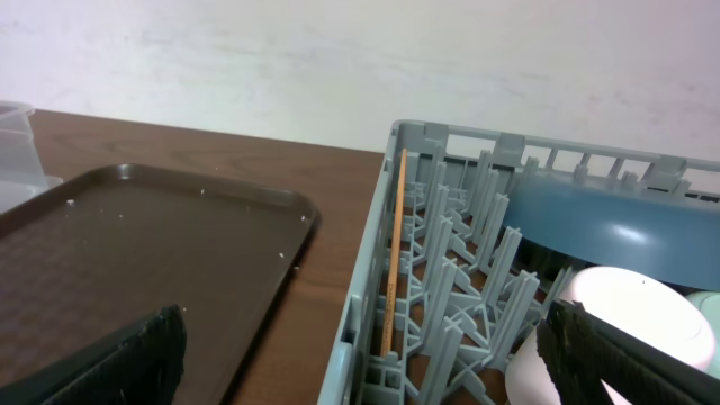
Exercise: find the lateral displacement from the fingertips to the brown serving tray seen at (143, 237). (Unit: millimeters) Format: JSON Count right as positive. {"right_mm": -221}
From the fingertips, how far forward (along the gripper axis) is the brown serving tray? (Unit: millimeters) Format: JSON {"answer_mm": 251}
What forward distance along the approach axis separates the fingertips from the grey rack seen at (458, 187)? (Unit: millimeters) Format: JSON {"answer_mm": 387}
